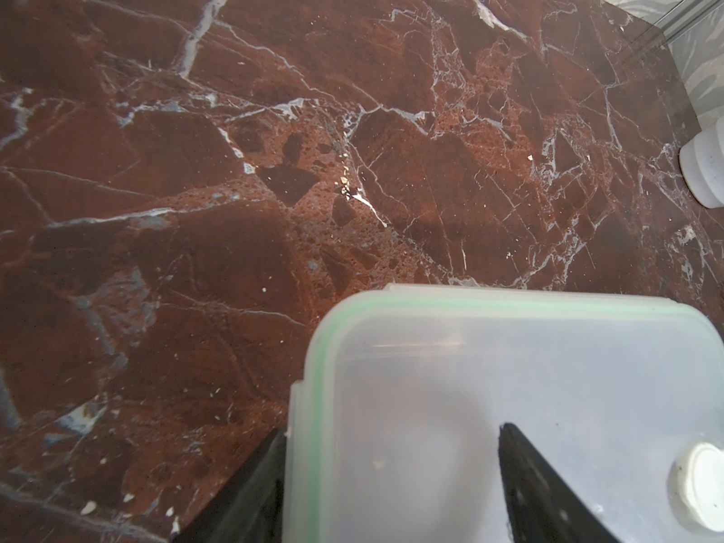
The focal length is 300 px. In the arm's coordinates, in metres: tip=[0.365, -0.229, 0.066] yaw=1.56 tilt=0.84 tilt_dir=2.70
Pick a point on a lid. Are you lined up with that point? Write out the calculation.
Lid: at (662, 400)
Where the gripper would land if lowered vertically: (338, 411)
Error right in the image ≈ 0.117 m
Error up in the image ≈ 0.007 m
Image right, in the arm's axes = (cos(yaw), sin(yaw)) = (cos(1.56), sin(1.56)) = (0.011, 1.000)
Image up, in the arm's axes = (-sin(yaw), cos(yaw)) = (-1.000, 0.011)
Move = error right * image right + error up * image up = 0.117 * (0.011, 1.000) + 0.007 * (-1.000, 0.011) = (-0.006, 0.117) m
New position = tip + move = (0.365, -0.229) + (-0.006, 0.117) = (0.359, -0.112) m
Length of the move = sqrt((-0.006)^2 + 0.117^2) = 0.117 m
Lined up (within 0.02 m)? 0.117 >= 0.02, so no
